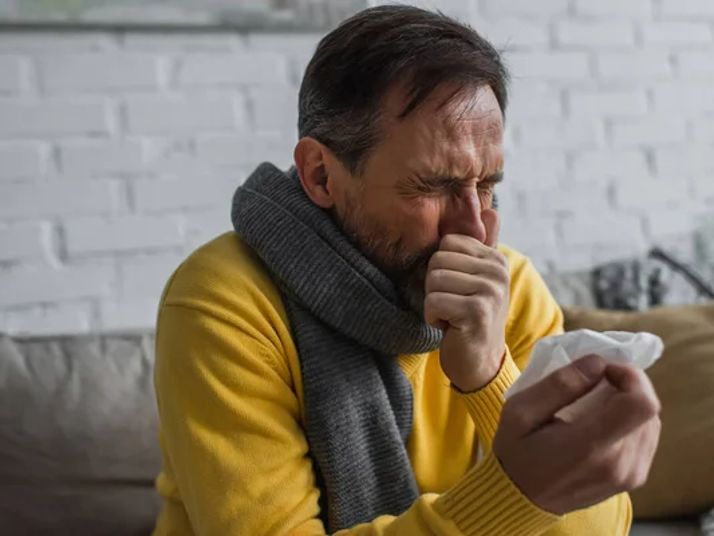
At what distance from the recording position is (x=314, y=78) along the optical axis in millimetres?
1146

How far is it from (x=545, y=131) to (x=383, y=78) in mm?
1186

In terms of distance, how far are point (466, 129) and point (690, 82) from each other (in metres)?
1.48

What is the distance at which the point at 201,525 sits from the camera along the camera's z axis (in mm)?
1032

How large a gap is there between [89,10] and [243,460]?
1.04m

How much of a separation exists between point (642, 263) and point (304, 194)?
1009mm

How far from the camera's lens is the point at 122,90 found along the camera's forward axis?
5.83ft

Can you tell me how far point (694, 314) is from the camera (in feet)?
5.53

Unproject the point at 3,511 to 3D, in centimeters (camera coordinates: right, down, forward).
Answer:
(-53, 36, 143)

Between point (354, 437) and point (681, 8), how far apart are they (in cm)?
166

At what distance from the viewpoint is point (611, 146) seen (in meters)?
2.26

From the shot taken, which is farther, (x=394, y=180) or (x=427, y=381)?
(x=427, y=381)

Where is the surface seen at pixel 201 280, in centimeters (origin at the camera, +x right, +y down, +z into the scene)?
(-18, 1, 111)

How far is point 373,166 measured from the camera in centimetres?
109

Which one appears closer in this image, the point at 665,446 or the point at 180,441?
the point at 180,441

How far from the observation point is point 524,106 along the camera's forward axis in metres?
2.16

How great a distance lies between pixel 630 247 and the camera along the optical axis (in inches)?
90.6

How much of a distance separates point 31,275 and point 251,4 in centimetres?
67

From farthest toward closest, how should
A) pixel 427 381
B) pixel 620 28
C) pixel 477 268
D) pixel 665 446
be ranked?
pixel 620 28, pixel 665 446, pixel 427 381, pixel 477 268

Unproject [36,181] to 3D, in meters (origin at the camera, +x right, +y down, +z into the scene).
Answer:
(-0.58, -0.16, 1.72)

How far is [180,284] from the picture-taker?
1121 millimetres

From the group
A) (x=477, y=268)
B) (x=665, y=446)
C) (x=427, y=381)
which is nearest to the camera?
(x=477, y=268)

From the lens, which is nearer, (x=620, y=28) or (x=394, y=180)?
(x=394, y=180)
